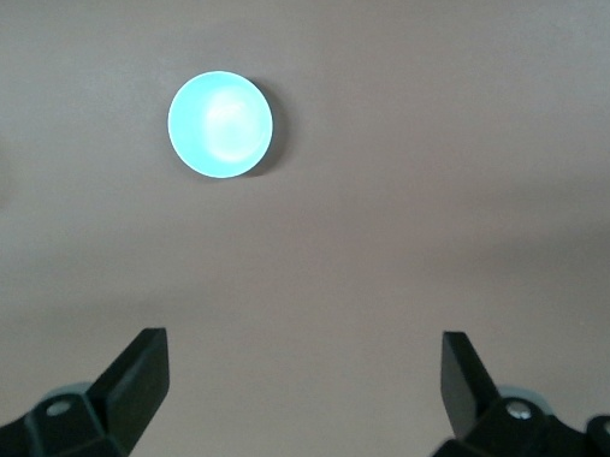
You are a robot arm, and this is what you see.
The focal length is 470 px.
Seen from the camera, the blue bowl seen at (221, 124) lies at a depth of 56.5 centimeters.
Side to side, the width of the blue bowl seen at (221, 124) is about 12.2 centimeters.
